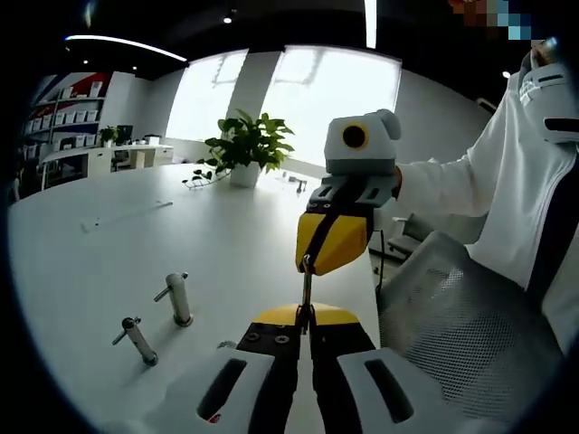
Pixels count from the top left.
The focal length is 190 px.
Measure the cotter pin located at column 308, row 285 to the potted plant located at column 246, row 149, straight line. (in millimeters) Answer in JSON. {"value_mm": 756}
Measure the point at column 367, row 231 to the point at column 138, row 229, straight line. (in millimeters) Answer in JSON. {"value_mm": 429}
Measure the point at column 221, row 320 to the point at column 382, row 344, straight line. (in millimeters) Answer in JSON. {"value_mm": 234}
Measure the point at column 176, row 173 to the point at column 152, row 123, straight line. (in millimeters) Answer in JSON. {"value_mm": 4162}
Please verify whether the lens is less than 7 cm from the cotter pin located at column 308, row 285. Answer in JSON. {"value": false}
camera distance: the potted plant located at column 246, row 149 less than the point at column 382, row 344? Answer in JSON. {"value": false}
